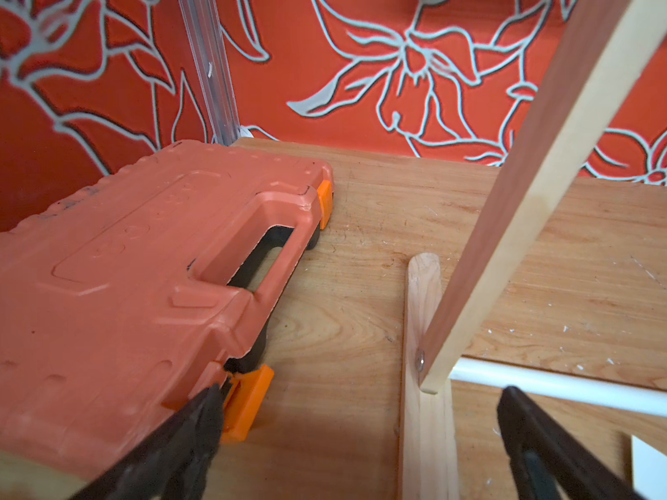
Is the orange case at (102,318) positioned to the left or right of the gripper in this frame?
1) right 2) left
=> 2
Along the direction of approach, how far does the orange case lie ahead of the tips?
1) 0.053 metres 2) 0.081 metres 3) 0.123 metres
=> 1
